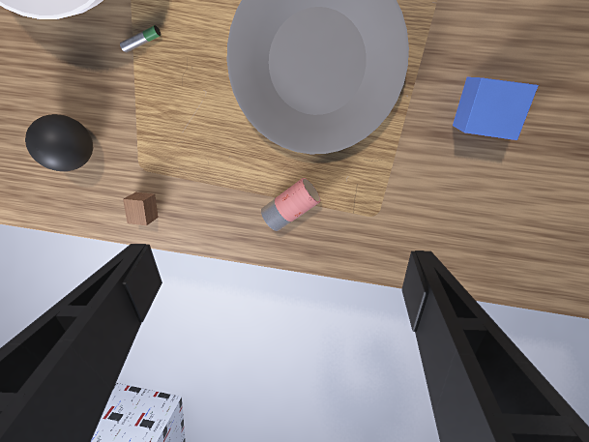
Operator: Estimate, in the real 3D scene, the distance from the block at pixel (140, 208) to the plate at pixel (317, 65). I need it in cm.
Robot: It comes to 26.1 cm.
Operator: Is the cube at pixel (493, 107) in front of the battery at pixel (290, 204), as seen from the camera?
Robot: Yes.
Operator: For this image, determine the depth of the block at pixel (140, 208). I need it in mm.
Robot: Depth: 419 mm.
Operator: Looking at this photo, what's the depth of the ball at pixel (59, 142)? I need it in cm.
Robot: That's 37.1 cm.
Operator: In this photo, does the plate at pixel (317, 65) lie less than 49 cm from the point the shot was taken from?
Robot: Yes.
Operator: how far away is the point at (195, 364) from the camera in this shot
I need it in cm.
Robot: I'd estimate 161.2 cm.
